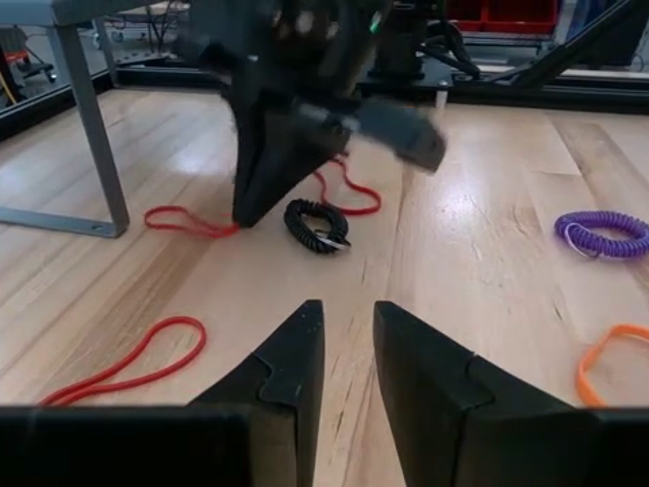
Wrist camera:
[request] How far is the spot at pixel column 3, row 79 from where the picture was taken (centimetres)? No need to be exact.
[reply] 223
[request] Depth-wise, which is further back, the spot at pixel column 100, row 311 or the spot at pixel column 471, row 71?
[reply] spot at pixel column 471, row 71
[request] Tell me if the spot at pixel column 294, row 57 is farther away than the spot at pixel column 517, row 249. (Y/N)
[reply] N
[request] Between the spot at pixel column 628, row 334 and the spot at pixel column 613, row 268, which is further from where the shot was taken?
[reply] spot at pixel column 613, row 268
[request] Taking depth into account, what's the distance between the spot at pixel column 471, row 71 and the spot at pixel column 613, row 268 (centimetres)? No need to be exact.
[reply] 33
[request] how far apart the spot at pixel column 3, row 79 and the spot at pixel column 100, row 311
I need it in centimetres. No need to be exact.
[reply] 270
